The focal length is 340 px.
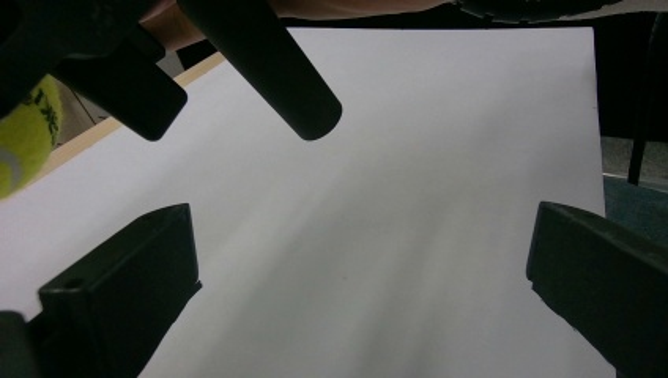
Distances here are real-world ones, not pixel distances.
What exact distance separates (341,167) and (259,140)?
0.107 meters

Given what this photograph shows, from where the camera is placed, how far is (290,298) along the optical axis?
220 mm

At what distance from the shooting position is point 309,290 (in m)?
0.223

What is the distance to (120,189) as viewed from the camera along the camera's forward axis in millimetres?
332

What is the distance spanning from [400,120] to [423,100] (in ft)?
0.165

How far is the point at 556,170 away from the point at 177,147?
1.223 ft

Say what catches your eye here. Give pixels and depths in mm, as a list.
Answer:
- ball (22, 133): 93 mm

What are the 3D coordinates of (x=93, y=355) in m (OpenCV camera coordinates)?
(-0.038, 0.026, 0.053)

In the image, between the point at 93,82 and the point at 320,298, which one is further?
the point at 320,298

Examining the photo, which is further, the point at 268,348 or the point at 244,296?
the point at 244,296

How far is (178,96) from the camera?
133mm

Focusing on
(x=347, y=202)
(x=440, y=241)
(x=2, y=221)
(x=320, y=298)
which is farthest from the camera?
(x=2, y=221)

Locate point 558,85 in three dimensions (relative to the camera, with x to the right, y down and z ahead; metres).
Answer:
(0.252, -0.116, 0.381)

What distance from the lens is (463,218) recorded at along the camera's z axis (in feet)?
0.832

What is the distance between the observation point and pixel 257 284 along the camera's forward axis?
0.231m

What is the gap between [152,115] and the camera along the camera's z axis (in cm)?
12.7

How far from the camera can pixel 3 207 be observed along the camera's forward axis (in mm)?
337

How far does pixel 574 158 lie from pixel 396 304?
20.8cm
